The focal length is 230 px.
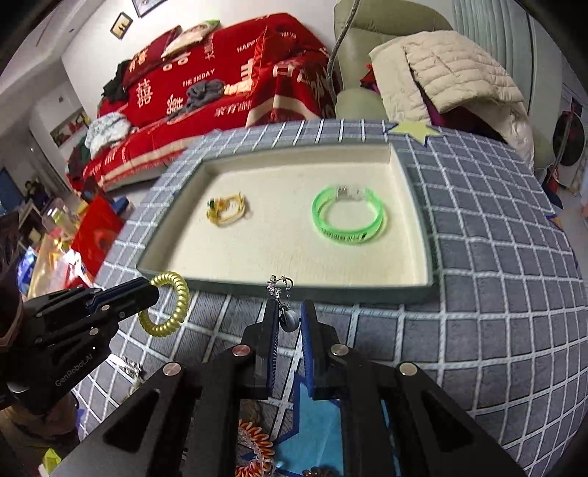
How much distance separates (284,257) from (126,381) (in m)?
0.226

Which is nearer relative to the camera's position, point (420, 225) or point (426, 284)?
point (426, 284)

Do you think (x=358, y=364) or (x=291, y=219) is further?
(x=291, y=219)

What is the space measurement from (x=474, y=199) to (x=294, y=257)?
0.796 feet

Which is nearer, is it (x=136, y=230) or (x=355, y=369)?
(x=355, y=369)

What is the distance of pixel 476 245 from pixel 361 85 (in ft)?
2.871

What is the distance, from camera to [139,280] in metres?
0.156

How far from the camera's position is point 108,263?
29.0 centimetres

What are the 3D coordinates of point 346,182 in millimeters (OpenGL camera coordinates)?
(73, 86, -268)

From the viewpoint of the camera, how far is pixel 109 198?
0.584 metres

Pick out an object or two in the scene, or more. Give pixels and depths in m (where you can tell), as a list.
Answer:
- worktop (496, 294)
- green bangle (347, 218)
- gold bracelet (226, 211)
- yellow coil bracelet (171, 312)
- grey bead (290, 321): 0.120 m

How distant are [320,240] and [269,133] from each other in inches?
11.57

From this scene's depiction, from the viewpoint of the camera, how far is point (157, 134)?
109.7cm

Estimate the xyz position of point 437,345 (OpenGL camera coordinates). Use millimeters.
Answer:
(119, -75, -139)

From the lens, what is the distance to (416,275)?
0.571ft

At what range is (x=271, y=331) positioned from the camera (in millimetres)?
87

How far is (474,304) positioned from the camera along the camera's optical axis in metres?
0.146

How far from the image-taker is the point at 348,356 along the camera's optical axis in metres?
0.070
